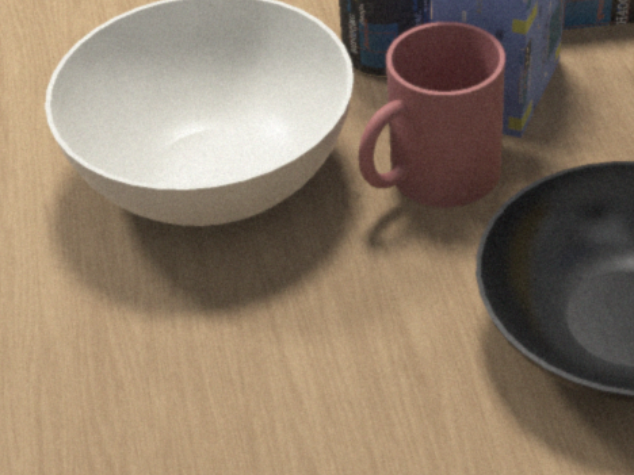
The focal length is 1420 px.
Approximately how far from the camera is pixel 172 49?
100.1 cm

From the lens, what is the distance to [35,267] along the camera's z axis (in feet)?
3.02

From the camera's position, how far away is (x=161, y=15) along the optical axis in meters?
0.99

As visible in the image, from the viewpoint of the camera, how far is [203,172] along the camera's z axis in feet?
3.17

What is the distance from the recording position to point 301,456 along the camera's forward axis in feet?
2.62

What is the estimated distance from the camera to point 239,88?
100.5cm

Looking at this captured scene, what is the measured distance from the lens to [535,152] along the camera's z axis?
3.168 ft

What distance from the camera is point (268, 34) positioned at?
990mm

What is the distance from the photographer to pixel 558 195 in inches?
34.87

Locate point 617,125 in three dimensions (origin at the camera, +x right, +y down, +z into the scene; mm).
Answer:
(207, -78, 980)
